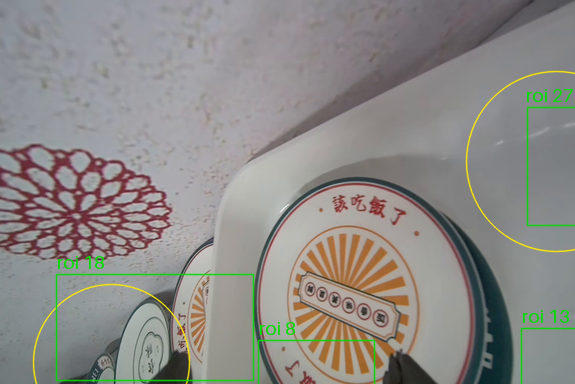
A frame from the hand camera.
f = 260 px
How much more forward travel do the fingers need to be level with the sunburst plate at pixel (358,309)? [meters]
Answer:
~0.085 metres
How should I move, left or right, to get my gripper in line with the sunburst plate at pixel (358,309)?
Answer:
right
